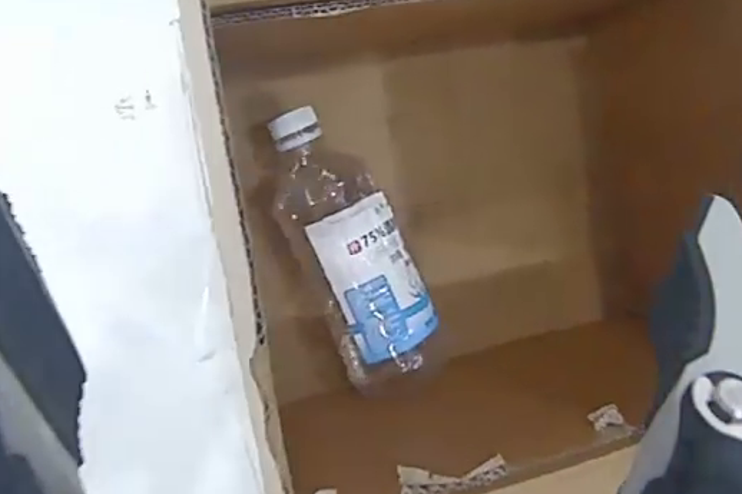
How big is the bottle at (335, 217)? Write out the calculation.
Real size ≈ 18.1 cm
Edges: (287, 111), (410, 379)
Size in the image = sqrt((410 - 287)^2 + (379 - 111)^2) = 295 px
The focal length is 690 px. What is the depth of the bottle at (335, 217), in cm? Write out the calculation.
Distance from the camera = focal length * real size / size in the image = 690 * 18.1 / 295 = 42.3 cm
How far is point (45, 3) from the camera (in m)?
0.41
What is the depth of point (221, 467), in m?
0.45
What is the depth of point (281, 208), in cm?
40.5
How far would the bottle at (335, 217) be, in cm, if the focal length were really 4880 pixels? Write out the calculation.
Distance from the camera = focal length * real size / size in the image = 4880 * 18.1 / 295 = 299.4 cm
